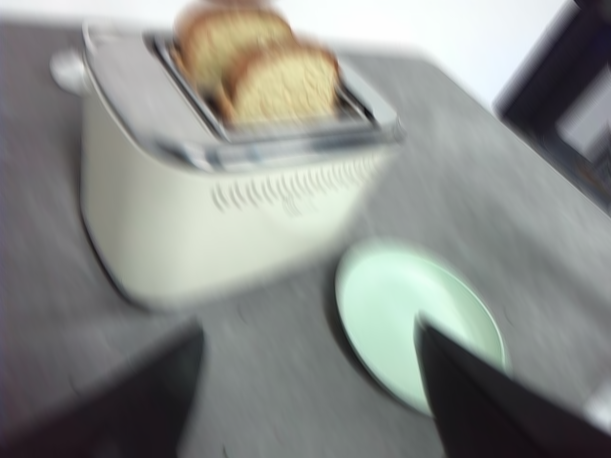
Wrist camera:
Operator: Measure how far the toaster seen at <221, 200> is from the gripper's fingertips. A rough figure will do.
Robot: The straight-line distance between the gripper tips and the toaster seen at <221, 200> is 19 cm.
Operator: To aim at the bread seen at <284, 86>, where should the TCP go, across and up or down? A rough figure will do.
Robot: The planar move that aligns the end effector with the bread seen at <284, 86> is 2 cm to the left and 6 cm up.
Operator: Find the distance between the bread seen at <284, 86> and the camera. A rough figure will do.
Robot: The distance between the camera and the bread seen at <284, 86> comes out to 33 cm.
